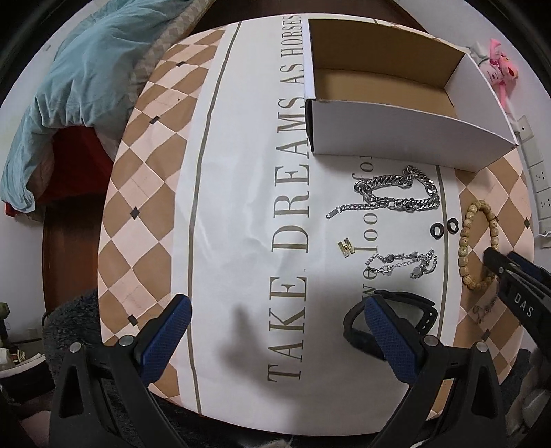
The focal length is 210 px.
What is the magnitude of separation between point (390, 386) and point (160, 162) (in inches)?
12.49

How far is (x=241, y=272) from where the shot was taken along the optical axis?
0.545 ft

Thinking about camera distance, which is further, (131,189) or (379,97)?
(131,189)

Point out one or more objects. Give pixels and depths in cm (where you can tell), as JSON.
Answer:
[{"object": "white lettered band", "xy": [241, 207]}, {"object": "wooden bead bracelet", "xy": [477, 241]}, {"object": "heavy silver chain", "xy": [396, 195]}, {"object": "gold earring", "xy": [346, 247], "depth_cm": 15.5}, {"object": "black wristband", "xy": [365, 342], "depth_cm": 13.7}, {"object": "thin silver bracelet", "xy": [403, 264]}]

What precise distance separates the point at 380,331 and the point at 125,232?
0.250m

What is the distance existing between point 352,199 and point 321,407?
186 mm

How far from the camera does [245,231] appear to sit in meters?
0.170

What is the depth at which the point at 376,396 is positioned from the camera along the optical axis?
0.437 feet

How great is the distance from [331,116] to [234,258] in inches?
5.05

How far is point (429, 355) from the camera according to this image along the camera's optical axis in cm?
5.4

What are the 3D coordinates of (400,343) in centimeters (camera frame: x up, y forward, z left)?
(-4.6, 6.9, -5.2)

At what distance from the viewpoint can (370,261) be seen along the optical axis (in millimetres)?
150

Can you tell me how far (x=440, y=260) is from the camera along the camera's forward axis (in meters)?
0.139

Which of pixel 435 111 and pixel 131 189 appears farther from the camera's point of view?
pixel 131 189

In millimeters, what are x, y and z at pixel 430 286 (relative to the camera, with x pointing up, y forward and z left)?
(-43, 139, -128)

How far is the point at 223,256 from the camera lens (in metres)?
0.170

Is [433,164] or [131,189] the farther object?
[131,189]

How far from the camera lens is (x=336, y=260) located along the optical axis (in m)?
0.155
